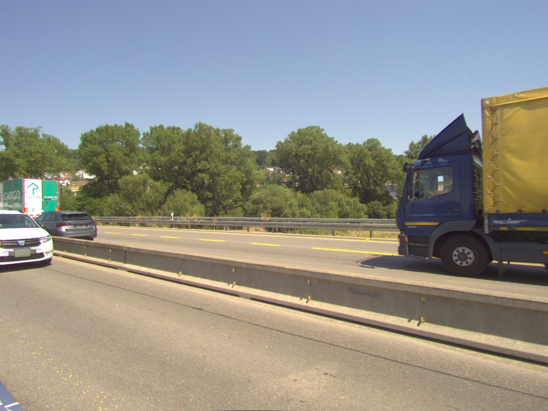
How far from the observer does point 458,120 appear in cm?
746

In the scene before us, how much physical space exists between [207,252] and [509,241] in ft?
26.2

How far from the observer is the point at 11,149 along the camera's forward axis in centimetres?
7631

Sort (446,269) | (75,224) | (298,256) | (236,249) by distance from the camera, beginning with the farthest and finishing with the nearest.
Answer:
(75,224), (236,249), (298,256), (446,269)

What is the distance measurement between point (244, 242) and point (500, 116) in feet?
31.4

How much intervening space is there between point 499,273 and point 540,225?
1258 millimetres

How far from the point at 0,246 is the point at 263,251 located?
7574 mm

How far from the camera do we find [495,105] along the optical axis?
7102 millimetres

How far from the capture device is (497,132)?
7.20m

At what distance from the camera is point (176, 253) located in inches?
431

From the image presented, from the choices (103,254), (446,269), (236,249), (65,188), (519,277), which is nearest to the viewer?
(519,277)

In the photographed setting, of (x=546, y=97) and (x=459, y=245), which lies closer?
(x=546, y=97)

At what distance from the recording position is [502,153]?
8178 mm

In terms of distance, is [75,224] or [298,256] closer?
[298,256]

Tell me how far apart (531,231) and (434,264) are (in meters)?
1.96

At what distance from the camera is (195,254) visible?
10.6 m

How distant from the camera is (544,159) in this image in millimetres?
6481

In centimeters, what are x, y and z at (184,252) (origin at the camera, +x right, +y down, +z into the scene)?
(-294, 150, 1105)

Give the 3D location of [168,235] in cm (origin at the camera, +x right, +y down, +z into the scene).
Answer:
(-594, 163, 1893)

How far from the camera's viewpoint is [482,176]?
7199mm

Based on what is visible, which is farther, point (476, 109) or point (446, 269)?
point (446, 269)

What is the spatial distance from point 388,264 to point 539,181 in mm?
3516

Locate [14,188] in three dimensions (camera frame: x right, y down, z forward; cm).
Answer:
(-2093, -129, 2638)
